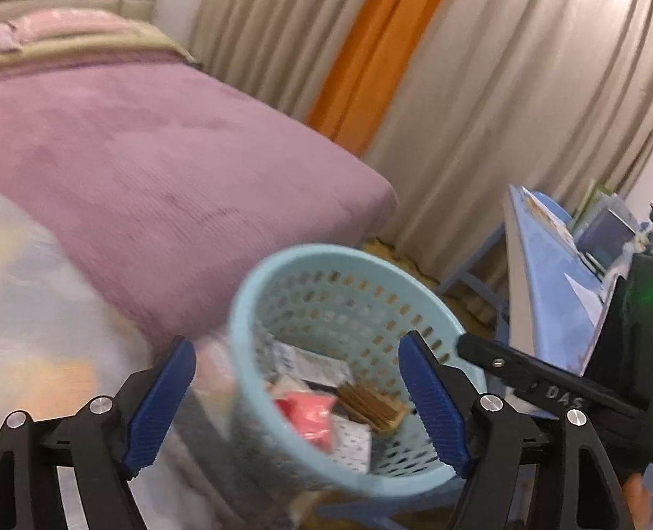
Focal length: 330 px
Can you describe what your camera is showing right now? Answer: A bedroom with a bed, long curtains and a desk, with a perforated basket holding several items between my gripper's fingers.
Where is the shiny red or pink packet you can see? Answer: In the light blue basket
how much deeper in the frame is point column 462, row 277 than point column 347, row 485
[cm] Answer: Depth difference is 148.4 centimetres.
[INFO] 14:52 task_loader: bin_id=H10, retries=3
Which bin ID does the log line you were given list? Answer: H10
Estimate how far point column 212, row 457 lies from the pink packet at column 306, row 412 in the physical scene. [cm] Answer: It comes to 18.6 centimetres.
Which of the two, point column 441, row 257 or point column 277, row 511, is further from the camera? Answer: Point column 441, row 257 is more distant.
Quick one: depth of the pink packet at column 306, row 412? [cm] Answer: Somewhere near 26.7 centimetres.
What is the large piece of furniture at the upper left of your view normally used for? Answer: Sleeping on
